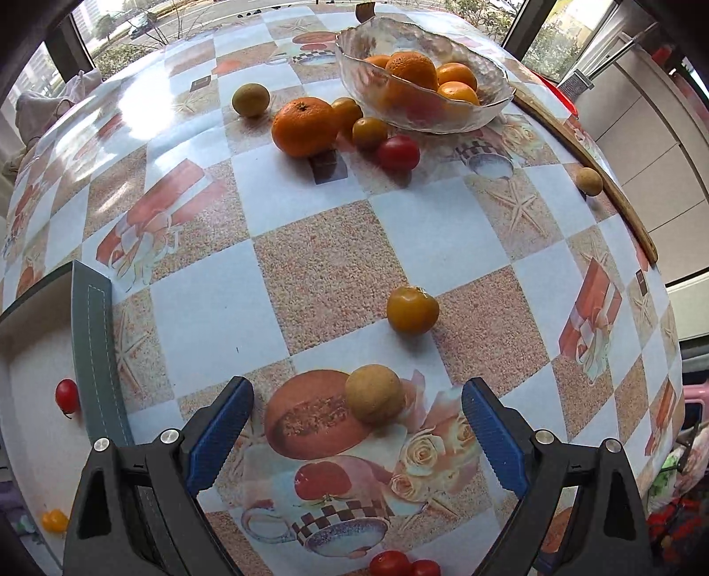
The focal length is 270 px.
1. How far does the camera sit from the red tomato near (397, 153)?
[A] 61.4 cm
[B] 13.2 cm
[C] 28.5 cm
B
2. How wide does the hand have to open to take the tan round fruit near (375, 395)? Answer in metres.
0.024 m
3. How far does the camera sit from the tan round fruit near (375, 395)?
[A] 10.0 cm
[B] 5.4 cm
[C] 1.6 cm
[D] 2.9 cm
A
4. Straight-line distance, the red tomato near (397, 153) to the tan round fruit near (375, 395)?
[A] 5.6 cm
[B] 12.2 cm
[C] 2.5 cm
B
